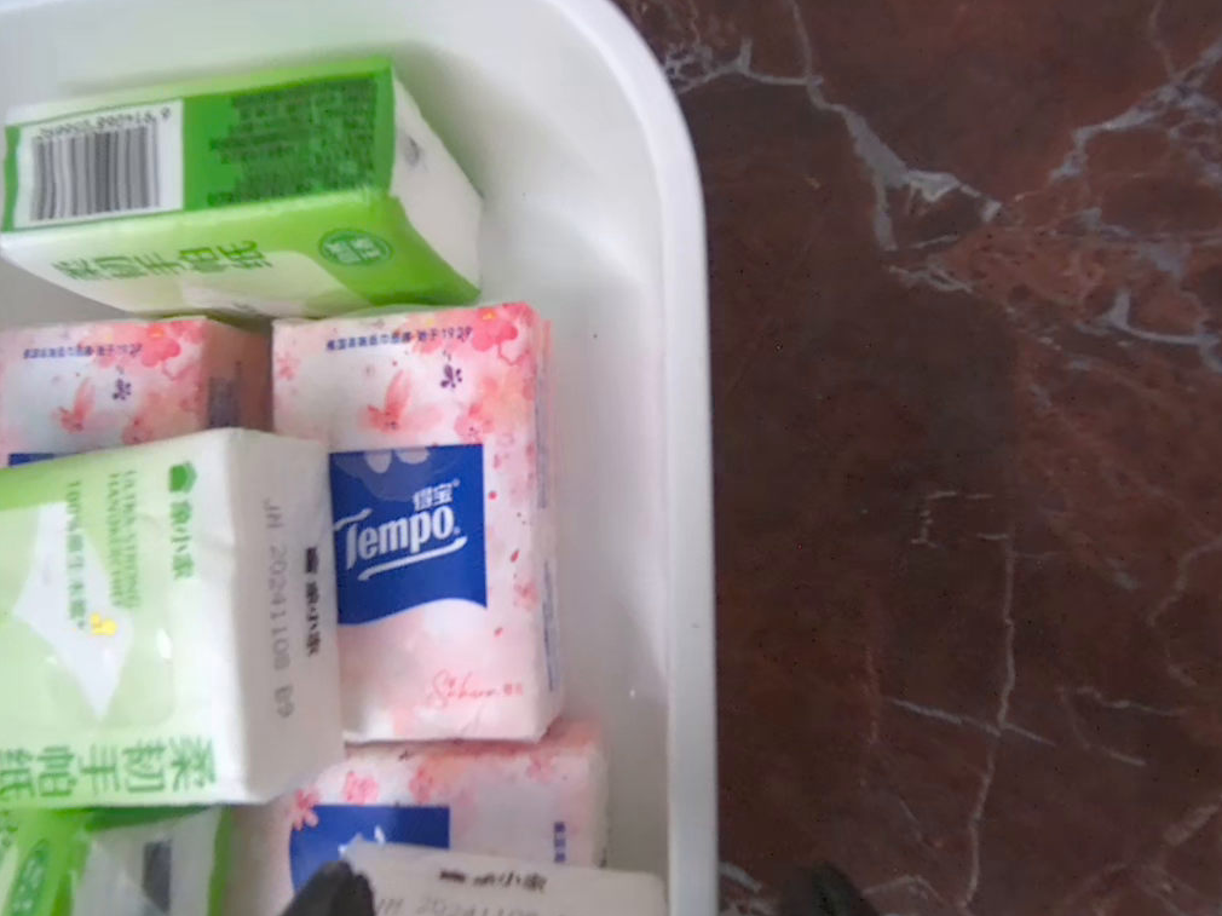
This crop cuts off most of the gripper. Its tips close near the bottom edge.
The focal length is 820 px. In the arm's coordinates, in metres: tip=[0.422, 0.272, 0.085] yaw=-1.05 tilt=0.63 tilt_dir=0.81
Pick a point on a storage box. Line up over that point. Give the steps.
Storage box: pixel (686, 403)
Going straight down, the gripper lands at: (646, 750)
Offset right in the image ~ 0.012 m
Offset up in the image ~ 0.055 m
Image right, in the arm's axes = (cos(yaw), sin(yaw)) = (cos(-1.05), sin(-1.05)) = (0.498, -0.867)
Image up, in the arm's axes = (-sin(yaw), cos(yaw)) = (0.867, 0.498)
Move = offset right * image right + offset up * image up = 0.012 * (0.498, -0.867) + 0.055 * (0.867, 0.498) = (0.054, 0.017) m
Goal = tip + move = (0.422, 0.272) + (0.054, 0.017) = (0.476, 0.289) m
Length of the move = sqrt(0.054**2 + 0.017**2) = 0.057 m
Lined up already (within 0.02 m)? 0.057 >= 0.02, so no
